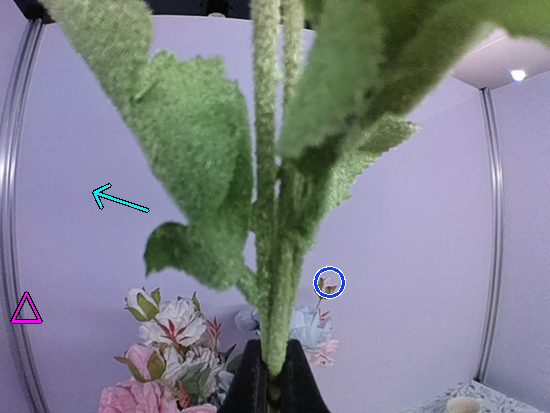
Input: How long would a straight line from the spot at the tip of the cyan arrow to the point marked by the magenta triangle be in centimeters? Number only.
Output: 26.0
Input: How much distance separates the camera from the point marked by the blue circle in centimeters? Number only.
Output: 38.8
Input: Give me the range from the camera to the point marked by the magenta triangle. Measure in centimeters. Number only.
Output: 37.8
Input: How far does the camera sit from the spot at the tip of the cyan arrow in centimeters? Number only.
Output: 43.3
